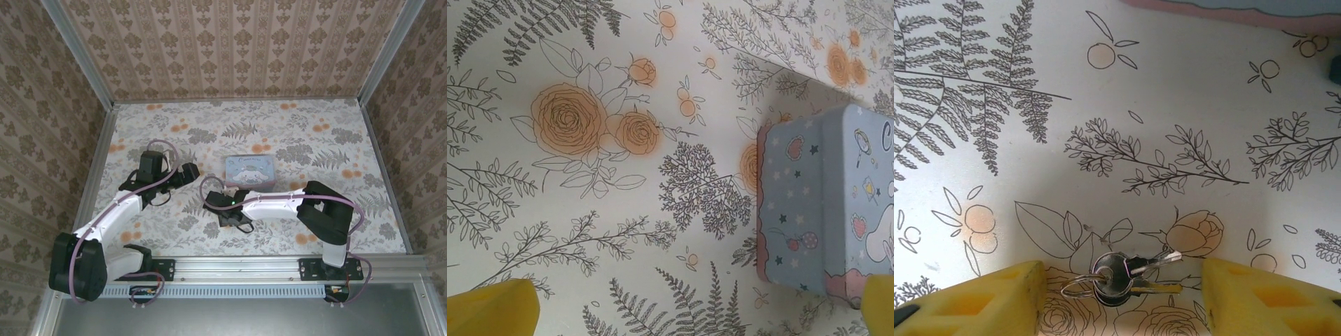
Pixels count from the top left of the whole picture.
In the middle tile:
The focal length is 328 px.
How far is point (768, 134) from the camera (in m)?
0.253
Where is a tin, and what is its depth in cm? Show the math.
Position in the image: (858, 213)
Edge pixels: (853, 104), (853, 304)
Size in the image = 304 - 104 = 200 px
Physical size ≈ 12.3 cm
Depth = focal length * physical size / size in the image = 328 * 12.3 / 200 = 20.2 cm
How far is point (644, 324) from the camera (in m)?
0.194
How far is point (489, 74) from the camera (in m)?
0.156
